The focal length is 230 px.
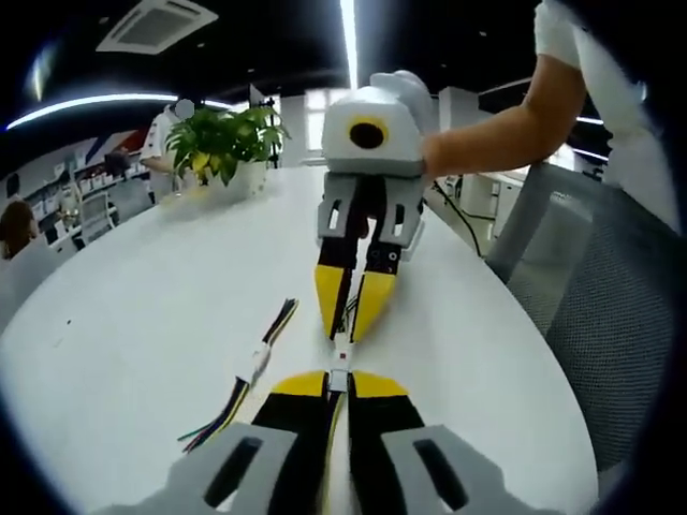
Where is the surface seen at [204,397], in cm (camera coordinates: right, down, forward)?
(-9.2, 8.8, 11.4)

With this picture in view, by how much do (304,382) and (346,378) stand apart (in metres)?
0.035

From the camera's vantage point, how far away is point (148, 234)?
1.434 feet

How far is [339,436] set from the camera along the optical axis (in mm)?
101

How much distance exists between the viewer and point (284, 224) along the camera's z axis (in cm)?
40.5

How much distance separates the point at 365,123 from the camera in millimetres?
126

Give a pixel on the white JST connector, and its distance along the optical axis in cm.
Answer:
(338,357), 13.4 cm

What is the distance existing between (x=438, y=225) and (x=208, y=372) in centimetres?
41.8

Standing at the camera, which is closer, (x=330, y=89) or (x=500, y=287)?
(x=500, y=287)

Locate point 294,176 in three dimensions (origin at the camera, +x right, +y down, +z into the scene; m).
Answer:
(-0.236, -0.468, 1.086)

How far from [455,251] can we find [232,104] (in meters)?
6.448

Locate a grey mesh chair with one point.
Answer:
(600, 291)

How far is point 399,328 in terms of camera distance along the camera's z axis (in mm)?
177

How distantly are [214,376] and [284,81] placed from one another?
5.545 m

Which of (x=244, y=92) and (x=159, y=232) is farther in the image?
(x=244, y=92)

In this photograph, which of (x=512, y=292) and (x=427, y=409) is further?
(x=512, y=292)

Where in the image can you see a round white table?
(129,311)

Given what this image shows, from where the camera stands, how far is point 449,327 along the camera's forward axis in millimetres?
174

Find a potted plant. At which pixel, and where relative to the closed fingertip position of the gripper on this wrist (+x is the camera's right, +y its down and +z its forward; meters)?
[225, 138], offset (-0.308, -0.398, 0.360)

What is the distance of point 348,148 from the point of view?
14.5 cm

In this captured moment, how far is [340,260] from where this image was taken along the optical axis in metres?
0.155
